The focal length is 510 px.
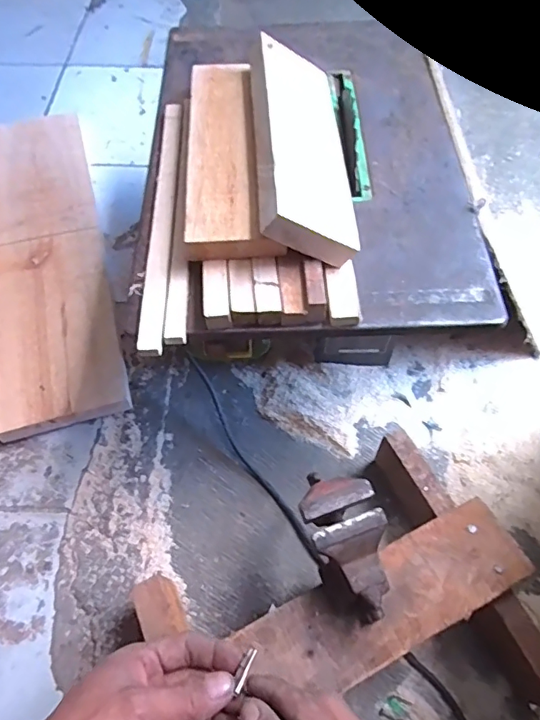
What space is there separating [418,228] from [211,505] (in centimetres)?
38.7

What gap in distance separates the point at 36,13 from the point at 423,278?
116.2 cm

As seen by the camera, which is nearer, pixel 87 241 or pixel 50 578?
pixel 50 578

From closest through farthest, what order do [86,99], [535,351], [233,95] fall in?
1. [233,95]
2. [535,351]
3. [86,99]

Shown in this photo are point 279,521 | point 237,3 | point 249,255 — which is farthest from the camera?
point 237,3

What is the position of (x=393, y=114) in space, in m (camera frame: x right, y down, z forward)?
(0.139, -0.277, 0.574)

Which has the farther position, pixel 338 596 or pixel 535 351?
pixel 535 351

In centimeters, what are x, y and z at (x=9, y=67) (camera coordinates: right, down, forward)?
(-52.8, -59.3, 102.9)

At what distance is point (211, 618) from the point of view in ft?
1.77

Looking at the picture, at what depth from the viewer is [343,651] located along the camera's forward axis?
42.8cm

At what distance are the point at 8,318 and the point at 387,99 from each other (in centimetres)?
55.8

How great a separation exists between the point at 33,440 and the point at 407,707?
50.5 cm

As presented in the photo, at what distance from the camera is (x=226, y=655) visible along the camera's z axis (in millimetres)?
350

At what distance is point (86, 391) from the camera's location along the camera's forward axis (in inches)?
24.58

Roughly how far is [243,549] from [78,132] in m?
0.74

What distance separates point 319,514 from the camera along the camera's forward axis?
1.344 feet

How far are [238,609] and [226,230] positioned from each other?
1.291ft

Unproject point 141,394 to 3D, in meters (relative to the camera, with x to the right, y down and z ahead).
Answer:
(-0.170, 0.046, 0.675)

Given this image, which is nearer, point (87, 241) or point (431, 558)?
point (431, 558)

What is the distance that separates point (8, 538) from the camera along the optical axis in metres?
0.57

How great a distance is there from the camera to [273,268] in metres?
0.45

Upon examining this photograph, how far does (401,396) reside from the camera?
0.67 m

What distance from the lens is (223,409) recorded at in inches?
26.16
